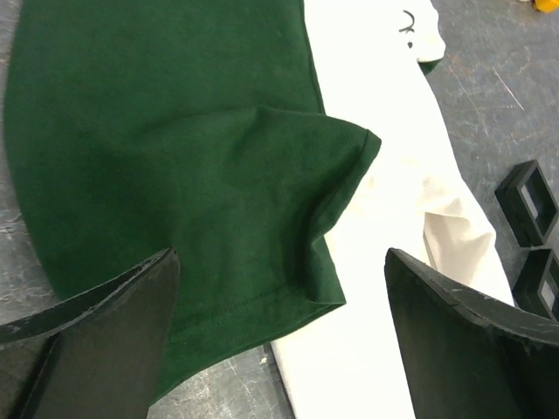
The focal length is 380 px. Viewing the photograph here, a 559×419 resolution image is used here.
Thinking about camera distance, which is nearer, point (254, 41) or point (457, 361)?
point (457, 361)

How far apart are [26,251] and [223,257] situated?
0.089 meters

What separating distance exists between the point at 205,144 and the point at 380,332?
0.541 feet

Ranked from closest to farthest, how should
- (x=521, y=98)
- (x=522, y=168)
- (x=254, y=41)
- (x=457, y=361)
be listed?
(x=457, y=361) → (x=254, y=41) → (x=522, y=168) → (x=521, y=98)

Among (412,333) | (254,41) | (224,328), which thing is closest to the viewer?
(412,333)

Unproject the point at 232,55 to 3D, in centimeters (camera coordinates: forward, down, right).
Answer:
(22.6, -9.2, -2.8)

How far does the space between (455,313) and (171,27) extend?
20.5 cm

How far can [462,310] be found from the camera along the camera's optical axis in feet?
0.280

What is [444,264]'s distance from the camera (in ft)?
0.941

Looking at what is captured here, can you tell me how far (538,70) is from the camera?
1.615 ft

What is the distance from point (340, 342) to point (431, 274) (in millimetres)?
137

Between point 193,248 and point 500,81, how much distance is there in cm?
41.6

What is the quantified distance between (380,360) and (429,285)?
16.4 cm

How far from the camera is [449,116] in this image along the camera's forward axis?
361 millimetres

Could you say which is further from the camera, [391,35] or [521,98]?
[521,98]

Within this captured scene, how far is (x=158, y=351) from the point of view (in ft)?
0.413

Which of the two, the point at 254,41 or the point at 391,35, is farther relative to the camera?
the point at 391,35

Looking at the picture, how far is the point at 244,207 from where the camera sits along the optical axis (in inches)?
8.10

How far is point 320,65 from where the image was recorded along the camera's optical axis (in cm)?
24.4

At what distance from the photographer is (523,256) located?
0.387 meters

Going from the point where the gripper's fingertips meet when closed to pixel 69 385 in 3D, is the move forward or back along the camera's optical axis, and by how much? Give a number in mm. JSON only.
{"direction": "back", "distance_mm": 75}

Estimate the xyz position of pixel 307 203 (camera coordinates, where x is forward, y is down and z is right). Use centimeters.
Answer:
(21.5, -0.3, 1.6)

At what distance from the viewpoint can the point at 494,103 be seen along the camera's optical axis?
1.351ft

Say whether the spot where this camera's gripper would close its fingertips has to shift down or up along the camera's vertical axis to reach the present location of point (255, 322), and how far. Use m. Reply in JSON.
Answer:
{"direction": "down", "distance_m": 0.043}

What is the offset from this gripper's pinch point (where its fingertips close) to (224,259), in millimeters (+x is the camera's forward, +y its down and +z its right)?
(52, 8, -30)

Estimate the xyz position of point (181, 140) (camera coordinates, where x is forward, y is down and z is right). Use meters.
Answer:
(0.191, -0.035, -0.050)

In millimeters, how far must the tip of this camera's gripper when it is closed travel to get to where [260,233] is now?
62
